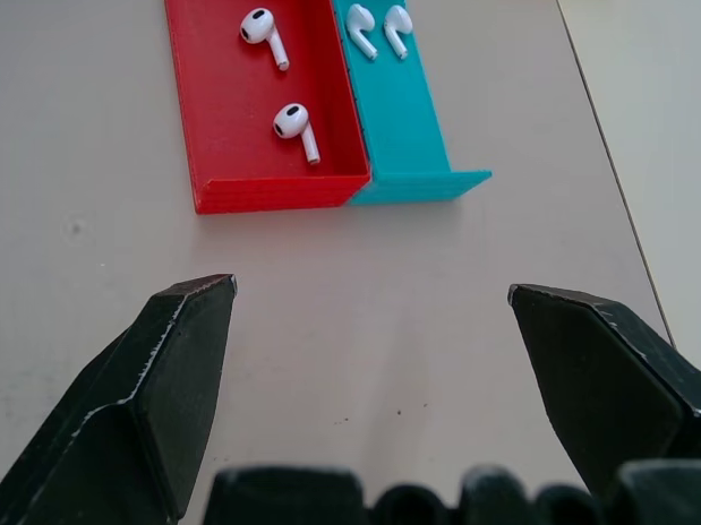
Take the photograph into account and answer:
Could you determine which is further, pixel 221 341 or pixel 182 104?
pixel 182 104

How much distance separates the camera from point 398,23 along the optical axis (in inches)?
10.18

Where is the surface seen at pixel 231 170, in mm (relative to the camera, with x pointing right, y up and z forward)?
(-53, 41, 198)

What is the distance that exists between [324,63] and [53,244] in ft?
0.481

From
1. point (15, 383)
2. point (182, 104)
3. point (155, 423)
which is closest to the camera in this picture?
point (155, 423)

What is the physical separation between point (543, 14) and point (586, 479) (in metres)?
0.379

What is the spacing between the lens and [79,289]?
164 millimetres

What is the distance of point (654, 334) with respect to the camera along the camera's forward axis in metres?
0.068

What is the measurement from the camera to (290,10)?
0.782 ft

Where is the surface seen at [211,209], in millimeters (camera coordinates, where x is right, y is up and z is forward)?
(-58, 22, 187)

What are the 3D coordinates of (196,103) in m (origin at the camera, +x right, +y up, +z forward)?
(-0.070, 0.072, 0.201)

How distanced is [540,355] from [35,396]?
160 millimetres

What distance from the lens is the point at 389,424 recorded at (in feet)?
0.641

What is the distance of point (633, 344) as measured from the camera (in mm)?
66

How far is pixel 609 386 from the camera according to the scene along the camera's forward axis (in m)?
0.070

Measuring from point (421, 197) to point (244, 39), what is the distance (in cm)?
12.0

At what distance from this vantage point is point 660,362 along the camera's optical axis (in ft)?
0.207

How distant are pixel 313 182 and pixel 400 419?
0.361ft

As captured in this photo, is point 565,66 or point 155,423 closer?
point 155,423

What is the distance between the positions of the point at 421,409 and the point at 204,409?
5.58 inches

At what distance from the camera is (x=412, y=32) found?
0.269 meters

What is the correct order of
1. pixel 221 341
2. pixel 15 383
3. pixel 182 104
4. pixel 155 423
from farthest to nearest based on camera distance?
pixel 182 104
pixel 15 383
pixel 221 341
pixel 155 423

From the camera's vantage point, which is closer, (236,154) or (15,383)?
(15,383)
